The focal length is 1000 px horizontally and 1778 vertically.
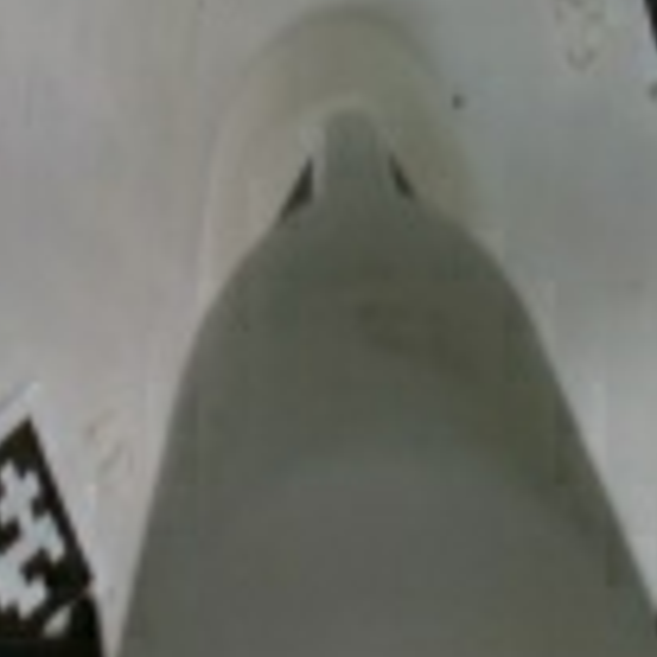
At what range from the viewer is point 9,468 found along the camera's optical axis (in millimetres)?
166

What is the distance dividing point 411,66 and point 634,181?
0.126 feet

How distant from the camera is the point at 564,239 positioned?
0.163 metres

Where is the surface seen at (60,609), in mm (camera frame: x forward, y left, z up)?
(172, 45, -26)

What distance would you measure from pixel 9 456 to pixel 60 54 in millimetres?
39

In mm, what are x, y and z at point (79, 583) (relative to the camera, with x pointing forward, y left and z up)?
(171, 42, -24)

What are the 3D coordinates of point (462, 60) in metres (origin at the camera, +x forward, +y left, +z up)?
(0.156, -0.021, 0.023)

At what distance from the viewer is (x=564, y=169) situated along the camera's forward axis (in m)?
0.161

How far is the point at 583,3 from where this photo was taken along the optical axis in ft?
0.508

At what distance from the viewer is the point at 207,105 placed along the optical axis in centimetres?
15.4

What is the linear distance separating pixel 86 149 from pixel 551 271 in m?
0.075

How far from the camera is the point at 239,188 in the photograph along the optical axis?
0.152m

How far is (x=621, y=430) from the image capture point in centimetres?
17.2

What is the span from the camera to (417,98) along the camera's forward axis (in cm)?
15.3

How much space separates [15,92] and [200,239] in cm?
3.1

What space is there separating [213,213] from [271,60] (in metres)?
0.016

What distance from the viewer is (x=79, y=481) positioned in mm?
167
